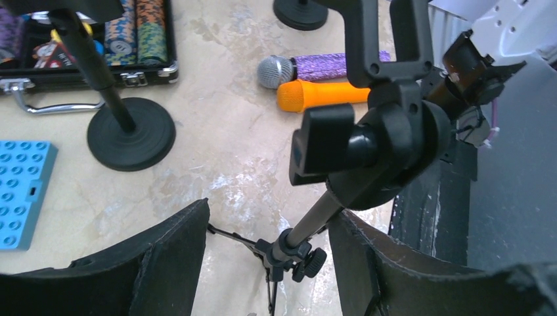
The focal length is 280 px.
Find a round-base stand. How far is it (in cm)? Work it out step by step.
Position in the image: (128, 151)
Edges: (91, 150), (171, 119)
Size in pixels = √((171 - 91)² + (150 - 119)²) = 86 px
True size ≈ 10.7 cm
Distance from the camera = focal length · true size / size in pixels = 280 · 10.7 / 86 = 34.8 cm
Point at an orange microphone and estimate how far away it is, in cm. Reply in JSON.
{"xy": [302, 95], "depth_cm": 41.2}
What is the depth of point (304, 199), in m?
0.391
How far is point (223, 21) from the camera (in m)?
0.510
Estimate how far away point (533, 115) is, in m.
0.531
